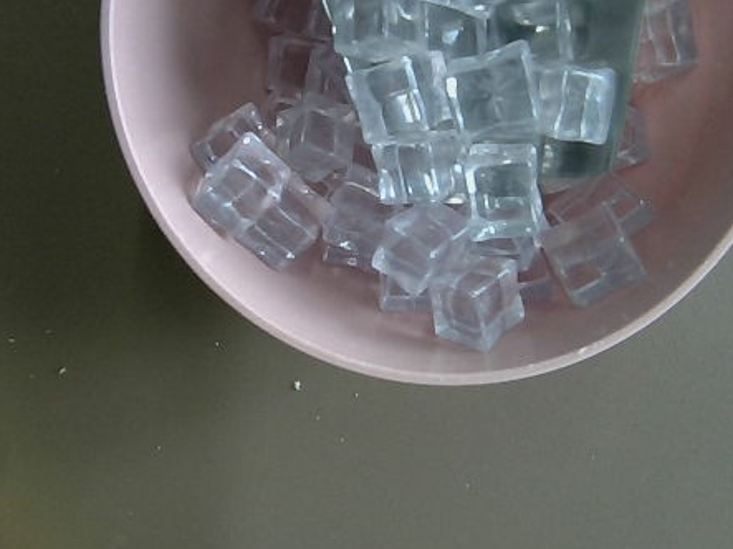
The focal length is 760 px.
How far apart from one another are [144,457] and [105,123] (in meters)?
0.143

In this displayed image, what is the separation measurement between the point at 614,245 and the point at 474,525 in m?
0.154

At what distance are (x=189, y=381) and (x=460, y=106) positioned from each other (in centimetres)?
17.1

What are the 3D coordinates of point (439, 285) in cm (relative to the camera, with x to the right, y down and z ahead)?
(2.3, 0.3, 24.7)

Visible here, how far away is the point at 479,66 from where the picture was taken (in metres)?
0.224

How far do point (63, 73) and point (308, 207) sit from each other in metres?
0.129

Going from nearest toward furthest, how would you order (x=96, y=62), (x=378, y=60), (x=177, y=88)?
1. (x=378, y=60)
2. (x=177, y=88)
3. (x=96, y=62)

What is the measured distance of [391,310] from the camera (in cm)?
27.0

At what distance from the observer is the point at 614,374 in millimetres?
336

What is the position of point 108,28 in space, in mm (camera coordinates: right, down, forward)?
(-73, -69, 209)

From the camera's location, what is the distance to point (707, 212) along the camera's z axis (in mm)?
242

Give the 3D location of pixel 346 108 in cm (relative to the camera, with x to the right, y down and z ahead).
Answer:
(-0.7, -5.6, 25.7)

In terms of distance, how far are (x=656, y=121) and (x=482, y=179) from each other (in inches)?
3.45

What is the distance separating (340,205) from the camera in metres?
0.264

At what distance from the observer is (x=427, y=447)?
334 millimetres

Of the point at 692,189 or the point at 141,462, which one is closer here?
the point at 692,189

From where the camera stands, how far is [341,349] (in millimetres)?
233

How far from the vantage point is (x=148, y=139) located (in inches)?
8.98

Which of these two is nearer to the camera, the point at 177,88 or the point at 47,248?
the point at 177,88

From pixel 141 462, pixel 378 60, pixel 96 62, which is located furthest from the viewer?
pixel 141 462

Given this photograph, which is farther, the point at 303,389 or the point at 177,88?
the point at 303,389

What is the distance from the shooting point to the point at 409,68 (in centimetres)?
22.7

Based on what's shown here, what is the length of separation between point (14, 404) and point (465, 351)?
19.8 cm
